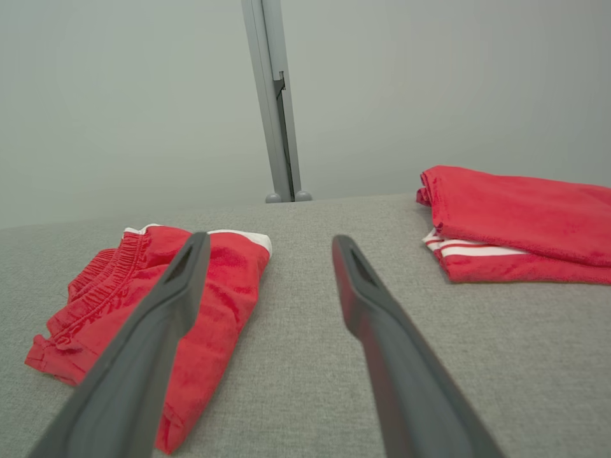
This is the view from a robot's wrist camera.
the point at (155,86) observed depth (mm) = 613
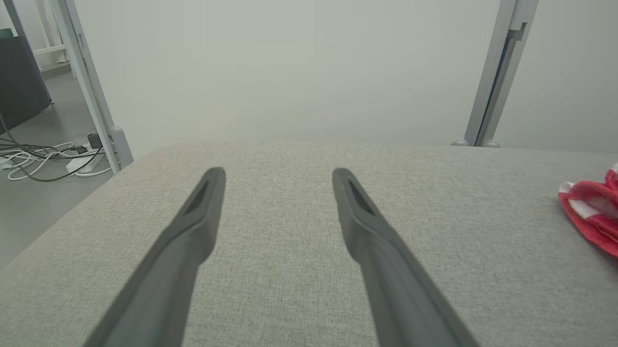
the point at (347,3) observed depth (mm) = 572
